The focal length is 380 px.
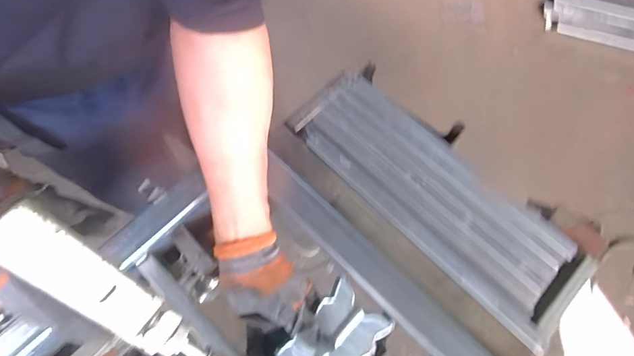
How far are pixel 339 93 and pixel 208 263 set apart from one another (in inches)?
11.66

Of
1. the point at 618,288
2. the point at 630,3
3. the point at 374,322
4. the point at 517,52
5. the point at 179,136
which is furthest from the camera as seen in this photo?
the point at 630,3

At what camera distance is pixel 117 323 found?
258 mm

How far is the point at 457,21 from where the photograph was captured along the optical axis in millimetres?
1843

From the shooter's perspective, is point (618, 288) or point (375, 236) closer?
point (375, 236)

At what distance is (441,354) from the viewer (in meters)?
0.390

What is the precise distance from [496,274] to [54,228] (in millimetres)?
451

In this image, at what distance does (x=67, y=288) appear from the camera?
0.237 meters

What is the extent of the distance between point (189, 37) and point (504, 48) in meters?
1.748

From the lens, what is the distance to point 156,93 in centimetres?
51.0

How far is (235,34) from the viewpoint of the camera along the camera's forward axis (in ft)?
1.155

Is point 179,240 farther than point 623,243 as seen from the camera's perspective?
No

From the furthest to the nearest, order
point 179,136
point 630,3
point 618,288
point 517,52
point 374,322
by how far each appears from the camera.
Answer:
1. point 630,3
2. point 517,52
3. point 618,288
4. point 179,136
5. point 374,322

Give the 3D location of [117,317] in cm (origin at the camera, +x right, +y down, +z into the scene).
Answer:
(-13.1, 9.2, 25.8)

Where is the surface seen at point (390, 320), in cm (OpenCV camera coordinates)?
(8.4, 16.0, 42.1)

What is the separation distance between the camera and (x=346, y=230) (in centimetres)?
44.3

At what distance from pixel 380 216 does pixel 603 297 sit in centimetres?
131.4

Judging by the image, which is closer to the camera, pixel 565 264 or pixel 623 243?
pixel 565 264

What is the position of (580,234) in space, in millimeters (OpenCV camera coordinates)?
(365, 78, 503)

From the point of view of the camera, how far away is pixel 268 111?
393mm

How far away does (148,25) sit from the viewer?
34.4 centimetres

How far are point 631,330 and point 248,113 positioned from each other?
1.571m

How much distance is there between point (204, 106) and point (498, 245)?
38.9cm
